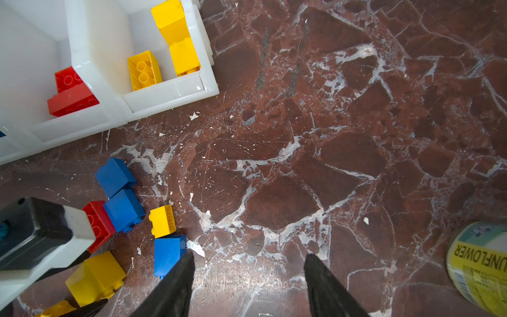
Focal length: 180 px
- If the hand sits mid-frame, which side of it, left or right, has more room to spare because of the small blue brick located at x=115, y=177?
- Right
- Would turning the camera left swing it away from or toward the small blue brick located at x=115, y=177?
- Toward
